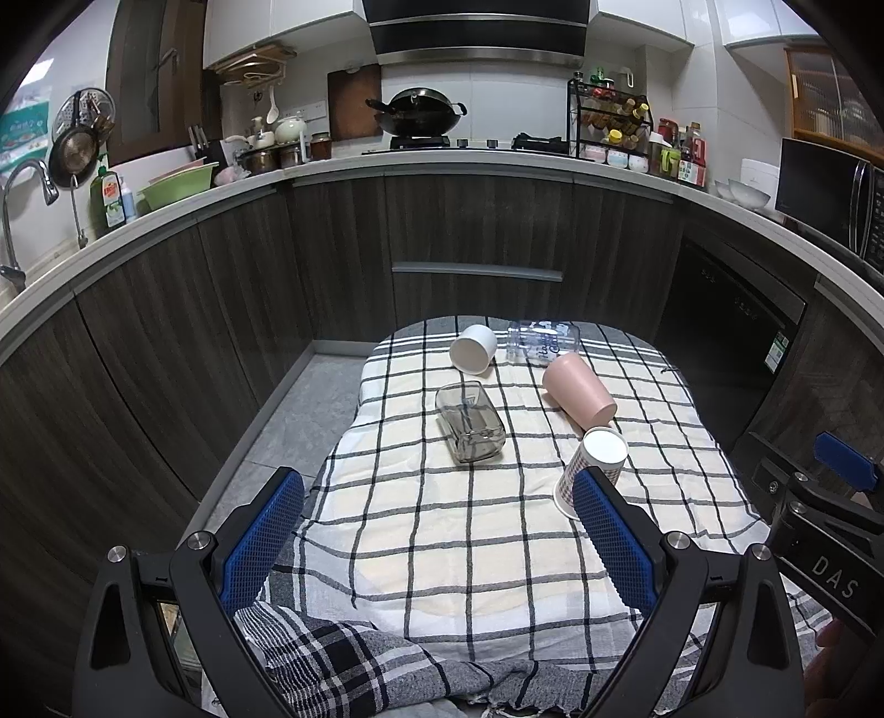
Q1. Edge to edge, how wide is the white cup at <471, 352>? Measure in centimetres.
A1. 6.5 cm

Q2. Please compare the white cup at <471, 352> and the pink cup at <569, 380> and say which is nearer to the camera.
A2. the pink cup

